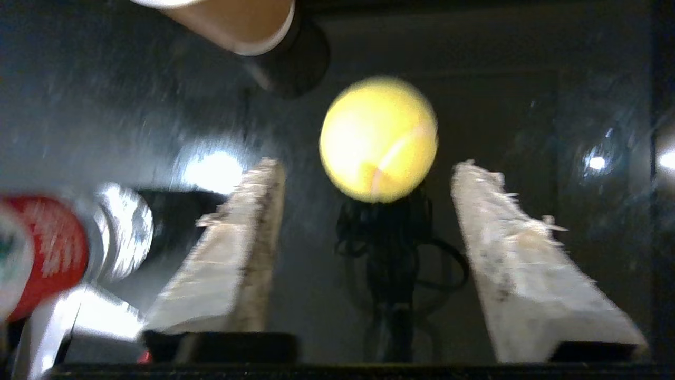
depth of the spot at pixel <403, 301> about 229 millimetres
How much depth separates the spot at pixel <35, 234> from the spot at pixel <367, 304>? about 73 millimetres
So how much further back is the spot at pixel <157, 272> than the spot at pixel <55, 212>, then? about 81 millimetres
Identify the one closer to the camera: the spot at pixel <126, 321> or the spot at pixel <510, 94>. the spot at pixel <510, 94>
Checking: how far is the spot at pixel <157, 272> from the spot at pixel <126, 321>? about 47 millimetres
